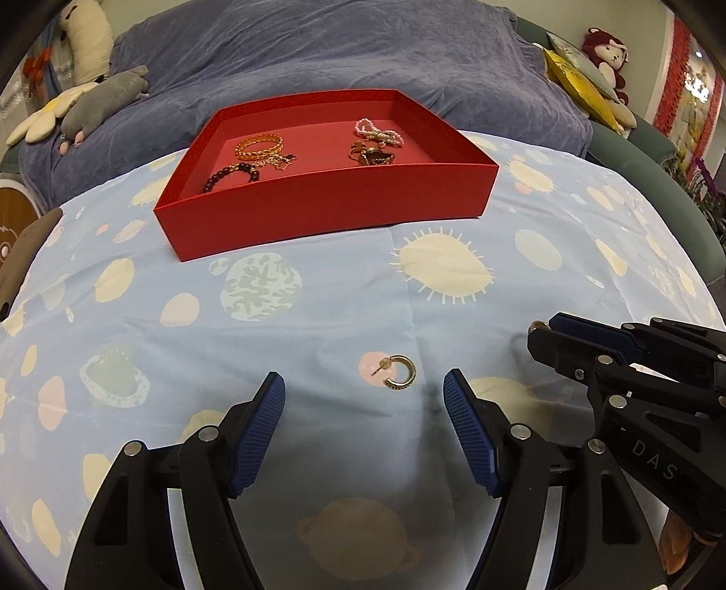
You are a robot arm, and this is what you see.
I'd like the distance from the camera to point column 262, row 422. ~3.6 inches
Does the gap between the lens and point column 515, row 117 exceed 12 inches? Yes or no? Yes
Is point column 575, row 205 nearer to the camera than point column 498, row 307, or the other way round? Point column 498, row 307
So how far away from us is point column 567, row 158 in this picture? ~14.2 inches
